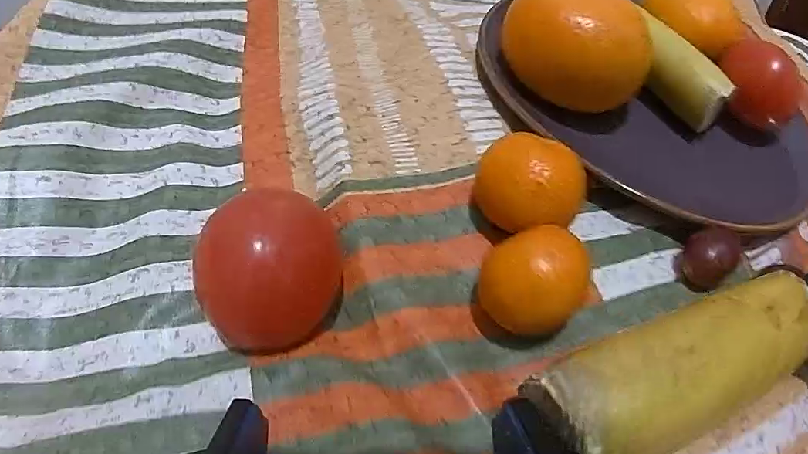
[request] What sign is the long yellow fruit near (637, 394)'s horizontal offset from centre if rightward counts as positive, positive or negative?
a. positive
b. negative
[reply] a
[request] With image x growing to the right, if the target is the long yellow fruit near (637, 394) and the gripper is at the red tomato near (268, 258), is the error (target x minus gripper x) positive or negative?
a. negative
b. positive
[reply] b
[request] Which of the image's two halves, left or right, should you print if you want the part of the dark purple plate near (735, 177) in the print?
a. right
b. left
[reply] a
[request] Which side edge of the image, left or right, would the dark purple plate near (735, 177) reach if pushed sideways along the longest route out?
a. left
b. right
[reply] a
